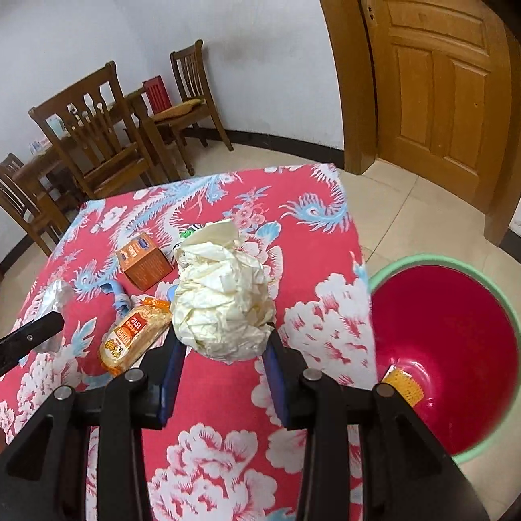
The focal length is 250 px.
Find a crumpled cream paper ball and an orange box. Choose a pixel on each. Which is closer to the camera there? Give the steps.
Crumpled cream paper ball: at (221, 296), depth ≈ 9.8 cm
Orange box: at (144, 264), depth ≈ 27.5 cm
Compare the depths: 9.8 < 27.5
Answer: crumpled cream paper ball
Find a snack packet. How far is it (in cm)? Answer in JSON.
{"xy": [133, 336], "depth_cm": 22.8}
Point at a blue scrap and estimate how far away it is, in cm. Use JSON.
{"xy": [118, 296], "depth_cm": 27.6}
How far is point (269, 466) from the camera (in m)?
0.14
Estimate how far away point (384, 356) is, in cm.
36.4
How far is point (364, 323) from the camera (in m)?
0.19
